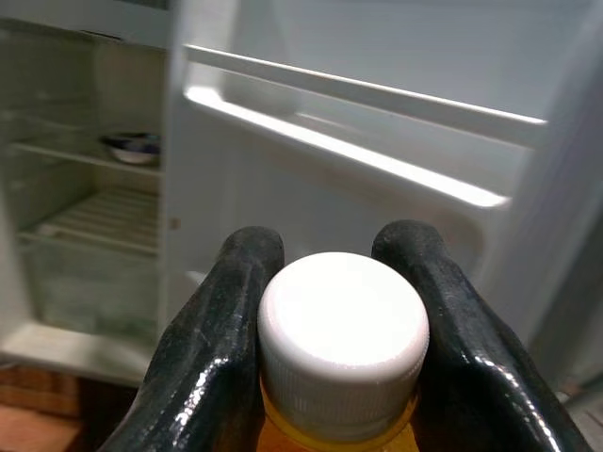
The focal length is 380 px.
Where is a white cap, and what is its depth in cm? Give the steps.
Position in the image: (344, 329)
Edge pixels: (261, 347), (426, 347)
Size in pixels = 426 − 261 = 165 px
True size ≈ 2.7 cm
Depth = focal length × true size / size in pixels = 380 × 2.7 / 165 = 6.2 cm
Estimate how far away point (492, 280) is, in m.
0.223
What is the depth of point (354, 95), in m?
0.271
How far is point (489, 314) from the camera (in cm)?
6.4
